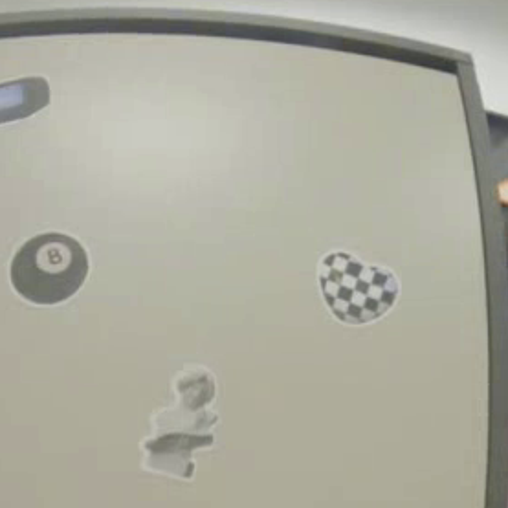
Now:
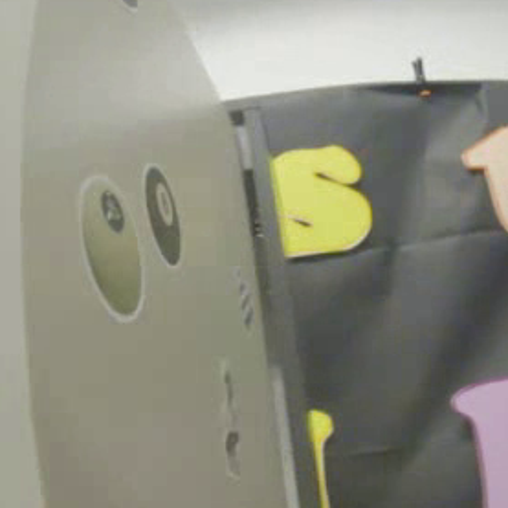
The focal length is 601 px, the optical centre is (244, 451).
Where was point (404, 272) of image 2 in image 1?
hidden
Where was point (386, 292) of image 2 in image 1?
hidden
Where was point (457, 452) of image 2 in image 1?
hidden
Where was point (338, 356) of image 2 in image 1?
hidden
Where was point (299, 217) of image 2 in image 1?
hidden
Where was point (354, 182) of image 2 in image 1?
hidden
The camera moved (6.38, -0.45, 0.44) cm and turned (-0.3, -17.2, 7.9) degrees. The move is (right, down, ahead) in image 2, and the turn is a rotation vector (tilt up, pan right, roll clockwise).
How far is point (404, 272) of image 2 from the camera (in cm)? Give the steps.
In image 1: hidden, so can't triangulate
Depth ≈ 98.1 cm
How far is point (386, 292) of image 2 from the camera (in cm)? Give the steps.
In image 1: hidden, so can't triangulate
Depth ≈ 98.5 cm
